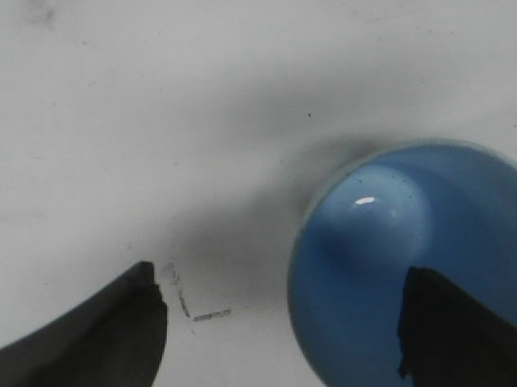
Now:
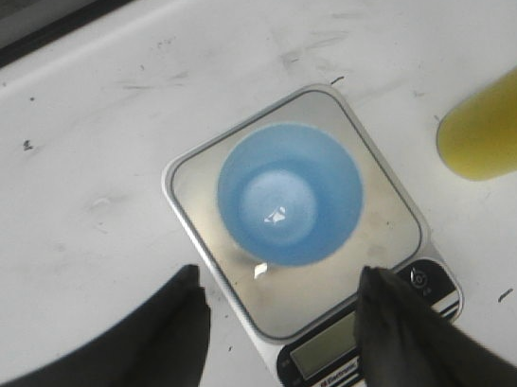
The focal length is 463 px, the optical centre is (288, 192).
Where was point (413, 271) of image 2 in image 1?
out of view
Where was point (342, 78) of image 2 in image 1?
out of view
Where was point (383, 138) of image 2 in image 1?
out of view
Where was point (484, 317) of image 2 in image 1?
out of view
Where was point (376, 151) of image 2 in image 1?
out of view
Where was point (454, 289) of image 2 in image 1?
out of view
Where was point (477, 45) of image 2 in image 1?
out of view
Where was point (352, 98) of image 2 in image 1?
out of view
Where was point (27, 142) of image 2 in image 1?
out of view
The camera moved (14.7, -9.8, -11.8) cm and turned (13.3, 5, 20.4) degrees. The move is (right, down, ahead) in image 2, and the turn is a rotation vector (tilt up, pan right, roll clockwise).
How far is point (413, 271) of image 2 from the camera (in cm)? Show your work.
Match in image 1: out of view, so can't triangulate
Depth by eye ≈ 33.3 cm
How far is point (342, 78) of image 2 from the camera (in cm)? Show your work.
Match in image 1: out of view, so can't triangulate
Depth by eye ≈ 37.2 cm
